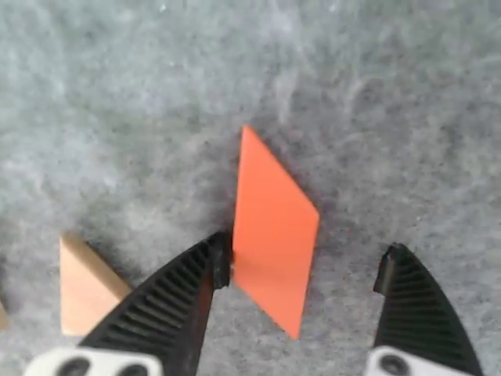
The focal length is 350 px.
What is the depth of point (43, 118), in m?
0.108
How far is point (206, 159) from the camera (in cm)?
11.3
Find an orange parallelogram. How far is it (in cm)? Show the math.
Pixel: (274, 236)
Edge pixels: (232, 228), (316, 236)
Span in pixels = sqrt((316 - 232)**2 + (236 - 228)**2) = 84 px
True span ~ 2.8 cm
Depth = focal length * true span / span in pixels = 350 * 2.8 / 84 = 11.7 cm
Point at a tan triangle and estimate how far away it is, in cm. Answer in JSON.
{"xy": [82, 286], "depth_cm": 11.8}
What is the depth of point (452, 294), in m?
0.130
